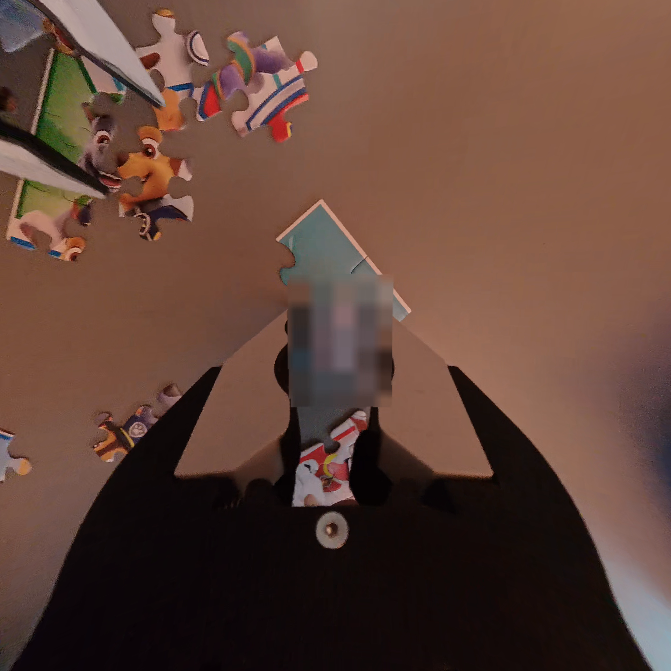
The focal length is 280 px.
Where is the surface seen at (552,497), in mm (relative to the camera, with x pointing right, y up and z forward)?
(45, -33, 58)

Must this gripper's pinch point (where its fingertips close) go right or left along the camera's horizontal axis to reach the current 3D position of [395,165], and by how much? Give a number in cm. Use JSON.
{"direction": "right", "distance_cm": 3.1}

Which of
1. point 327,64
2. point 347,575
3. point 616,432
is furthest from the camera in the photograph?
point 616,432

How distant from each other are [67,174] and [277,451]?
0.446 feet

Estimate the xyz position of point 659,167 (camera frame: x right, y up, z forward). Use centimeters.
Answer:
(16.6, 8.6, 14.4)

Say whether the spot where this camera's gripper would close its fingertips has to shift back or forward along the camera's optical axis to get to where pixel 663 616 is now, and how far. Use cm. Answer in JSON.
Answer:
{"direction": "forward", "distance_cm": 2.3}

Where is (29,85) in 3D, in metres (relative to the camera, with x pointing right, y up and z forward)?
(-0.156, 0.128, 0.144)

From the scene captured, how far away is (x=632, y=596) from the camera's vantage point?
17.4 cm

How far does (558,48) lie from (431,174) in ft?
0.272

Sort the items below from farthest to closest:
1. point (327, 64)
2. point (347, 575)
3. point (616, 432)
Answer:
point (616, 432), point (327, 64), point (347, 575)

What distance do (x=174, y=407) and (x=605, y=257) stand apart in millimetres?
211

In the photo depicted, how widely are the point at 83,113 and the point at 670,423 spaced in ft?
1.185

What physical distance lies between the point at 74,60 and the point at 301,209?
0.441ft

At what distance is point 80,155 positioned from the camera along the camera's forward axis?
0.486ft

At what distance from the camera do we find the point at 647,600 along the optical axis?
175 mm

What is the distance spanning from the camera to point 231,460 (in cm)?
6.4

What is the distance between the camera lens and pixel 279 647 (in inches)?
1.48

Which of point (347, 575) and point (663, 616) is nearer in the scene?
point (347, 575)

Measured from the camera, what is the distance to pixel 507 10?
0.447ft

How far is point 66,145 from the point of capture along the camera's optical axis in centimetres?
14.7

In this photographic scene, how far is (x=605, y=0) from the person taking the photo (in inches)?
5.31

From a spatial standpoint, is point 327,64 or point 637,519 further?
point 637,519

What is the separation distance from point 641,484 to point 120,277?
32.2cm

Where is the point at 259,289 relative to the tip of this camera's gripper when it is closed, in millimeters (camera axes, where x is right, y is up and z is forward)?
(-43, 11, 4)

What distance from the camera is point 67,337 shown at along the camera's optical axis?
0.161 meters

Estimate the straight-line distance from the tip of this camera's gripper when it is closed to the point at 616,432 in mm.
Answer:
176
